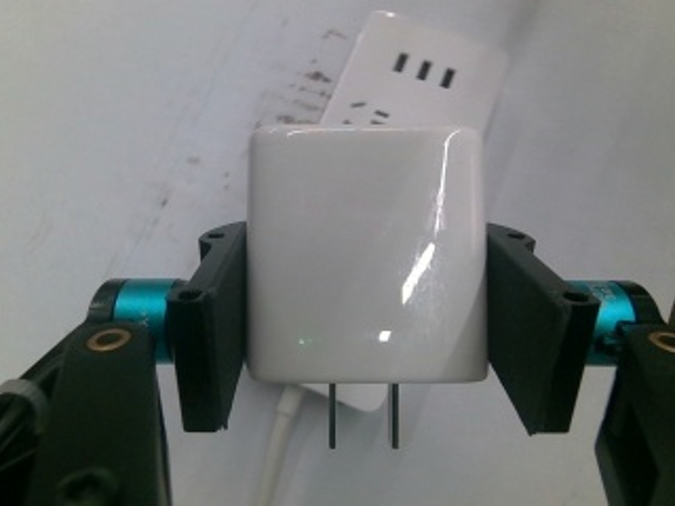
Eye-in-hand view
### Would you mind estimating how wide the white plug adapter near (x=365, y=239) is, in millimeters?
approximately 49 mm

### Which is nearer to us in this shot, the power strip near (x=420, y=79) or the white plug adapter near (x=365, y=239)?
the white plug adapter

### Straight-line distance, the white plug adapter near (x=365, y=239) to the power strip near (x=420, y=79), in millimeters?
approximately 194 mm

